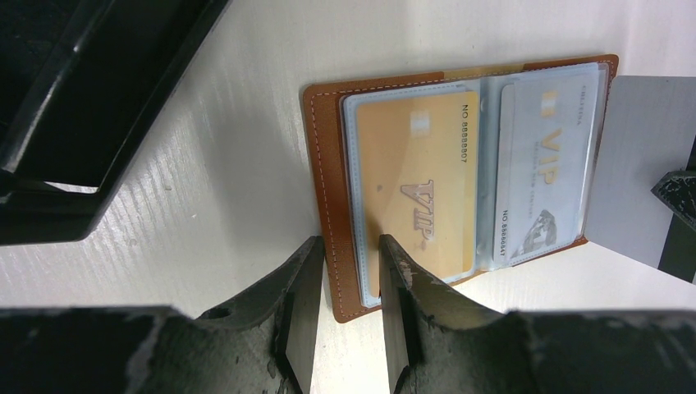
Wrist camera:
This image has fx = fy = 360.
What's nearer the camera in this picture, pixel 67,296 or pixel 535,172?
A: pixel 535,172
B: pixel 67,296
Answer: B: pixel 67,296
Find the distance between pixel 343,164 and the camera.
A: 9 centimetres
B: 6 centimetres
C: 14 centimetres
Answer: C: 14 centimetres
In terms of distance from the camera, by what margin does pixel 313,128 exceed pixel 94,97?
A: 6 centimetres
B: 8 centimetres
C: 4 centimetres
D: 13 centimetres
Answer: A: 6 centimetres
